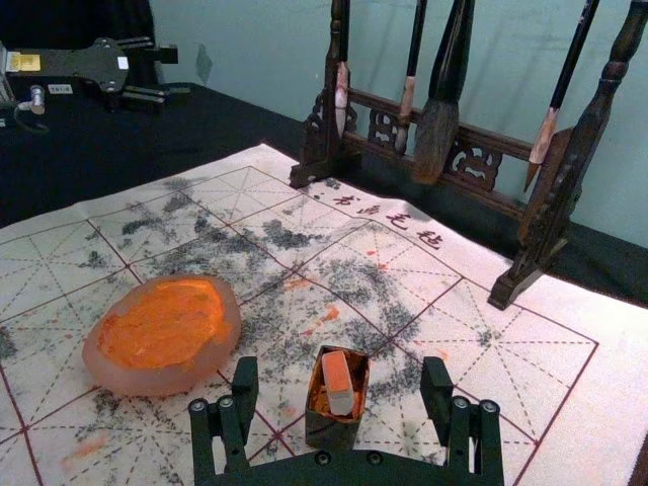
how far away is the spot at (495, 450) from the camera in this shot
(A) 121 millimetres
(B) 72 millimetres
A
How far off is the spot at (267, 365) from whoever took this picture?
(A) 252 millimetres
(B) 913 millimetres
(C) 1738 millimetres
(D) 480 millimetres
A
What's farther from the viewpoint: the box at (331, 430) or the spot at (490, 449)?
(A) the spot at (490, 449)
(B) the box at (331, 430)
B
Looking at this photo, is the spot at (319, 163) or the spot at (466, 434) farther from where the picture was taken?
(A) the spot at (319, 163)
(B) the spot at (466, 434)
A
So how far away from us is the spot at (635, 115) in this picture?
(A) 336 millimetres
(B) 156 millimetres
A
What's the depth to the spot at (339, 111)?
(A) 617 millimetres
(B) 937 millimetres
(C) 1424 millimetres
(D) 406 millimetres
D
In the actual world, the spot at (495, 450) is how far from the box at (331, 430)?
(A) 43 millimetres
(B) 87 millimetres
B
